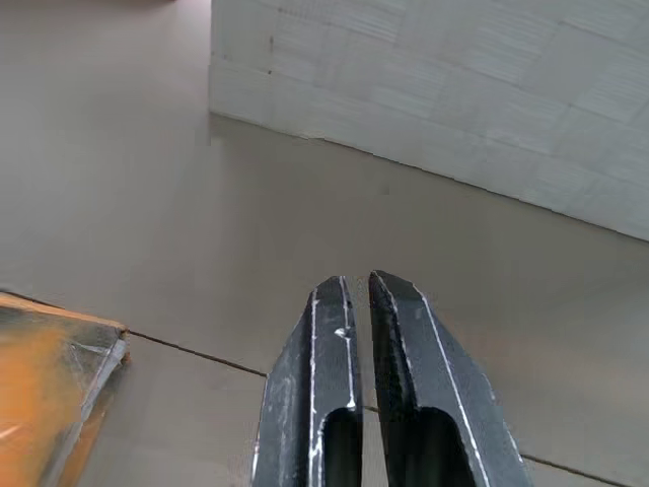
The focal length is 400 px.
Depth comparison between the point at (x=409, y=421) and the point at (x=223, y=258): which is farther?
the point at (x=223, y=258)
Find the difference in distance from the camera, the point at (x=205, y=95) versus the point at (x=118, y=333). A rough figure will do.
about 9 centimeters
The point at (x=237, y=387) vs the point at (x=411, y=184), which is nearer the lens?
the point at (x=237, y=387)
